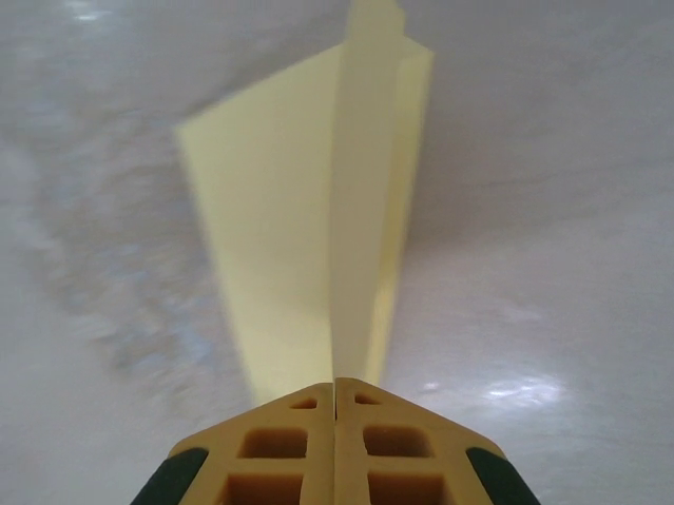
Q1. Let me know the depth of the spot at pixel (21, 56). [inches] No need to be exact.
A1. 6 inches.

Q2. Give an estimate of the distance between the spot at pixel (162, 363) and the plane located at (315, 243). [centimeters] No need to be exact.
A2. 8 centimeters.

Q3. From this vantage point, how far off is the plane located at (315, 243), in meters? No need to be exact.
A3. 0.13 meters.

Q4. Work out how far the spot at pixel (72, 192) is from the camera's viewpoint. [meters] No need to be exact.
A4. 0.15 meters.

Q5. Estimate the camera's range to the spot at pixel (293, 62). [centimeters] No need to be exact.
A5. 12 centimeters.

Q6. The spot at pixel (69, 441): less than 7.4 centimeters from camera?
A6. No.

